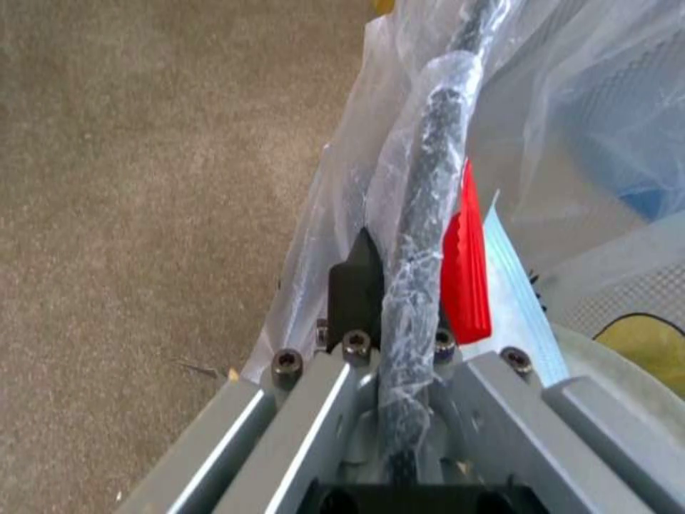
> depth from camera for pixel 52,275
approximately 35.8 centimetres
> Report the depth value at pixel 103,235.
approximately 38.7 centimetres
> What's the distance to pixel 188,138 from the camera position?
approximately 46.3 centimetres
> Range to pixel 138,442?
approximately 33.9 centimetres
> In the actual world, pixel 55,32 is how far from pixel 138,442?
approximately 41.0 centimetres
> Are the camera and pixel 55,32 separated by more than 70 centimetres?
no
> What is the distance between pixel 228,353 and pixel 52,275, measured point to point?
approximately 18.9 centimetres
